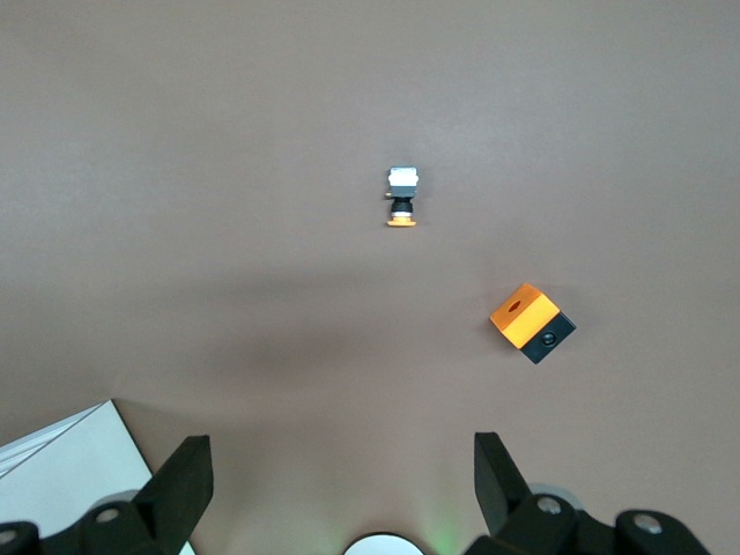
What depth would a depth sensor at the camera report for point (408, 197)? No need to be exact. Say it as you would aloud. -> Twenty-three inches.
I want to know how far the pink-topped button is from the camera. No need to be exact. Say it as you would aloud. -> No pink-topped button visible.
